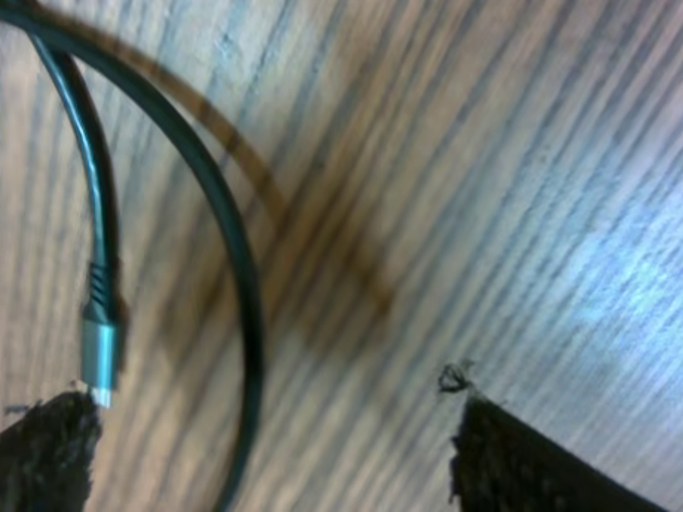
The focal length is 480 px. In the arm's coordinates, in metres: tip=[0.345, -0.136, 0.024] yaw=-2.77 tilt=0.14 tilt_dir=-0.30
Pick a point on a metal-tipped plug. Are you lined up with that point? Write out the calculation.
Metal-tipped plug: at (103, 310)
Going straight down, the gripper lands at: (295, 336)
Offset right in the picture ≈ -0.051 m
Offset up in the picture ≈ 0.005 m
Picture right, in the arm's axes = (cos(yaw), sin(yaw)) = (cos(-2.77), sin(-2.77)) = (-0.932, -0.363)
Picture up, in the arm's axes = (-sin(yaw), cos(yaw)) = (0.363, -0.932)
Move = offset right × picture right + offset up × picture up = -0.051 × (-0.932, -0.363) + 0.005 × (0.363, -0.932) = (0.049, 0.014) m
New position = tip + move = (0.345, -0.136) + (0.049, 0.014) = (0.394, -0.122) m
Distance to move = √(0.049² + 0.014²) = 0.051 m
Lined up (within 0.02 m)? 0.051 ≥ 0.02, so no
